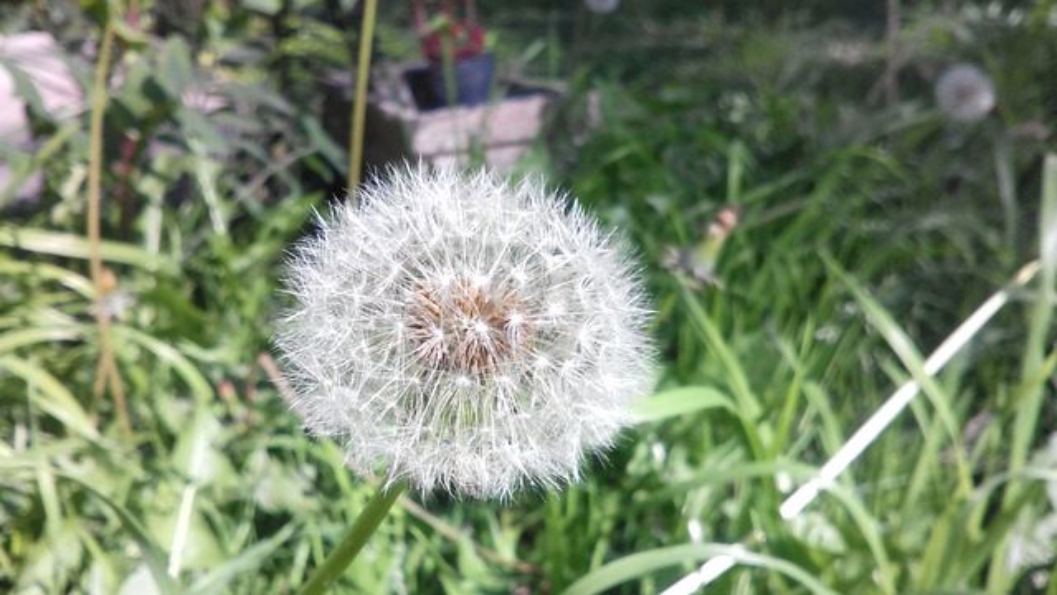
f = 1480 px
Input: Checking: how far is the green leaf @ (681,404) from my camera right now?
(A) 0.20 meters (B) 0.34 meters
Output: (B) 0.34 meters
